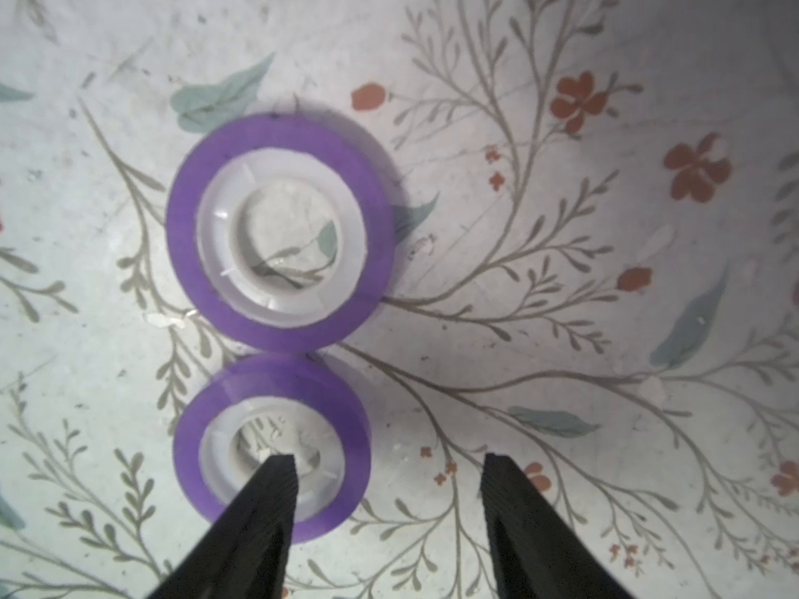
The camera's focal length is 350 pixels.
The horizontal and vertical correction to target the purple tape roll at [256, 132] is 0.030 m to the left and 0.079 m up.
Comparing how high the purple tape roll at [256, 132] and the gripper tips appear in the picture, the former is higher.
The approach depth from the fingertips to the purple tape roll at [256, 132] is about 0.021 m.
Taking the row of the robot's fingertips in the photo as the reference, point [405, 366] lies above it.
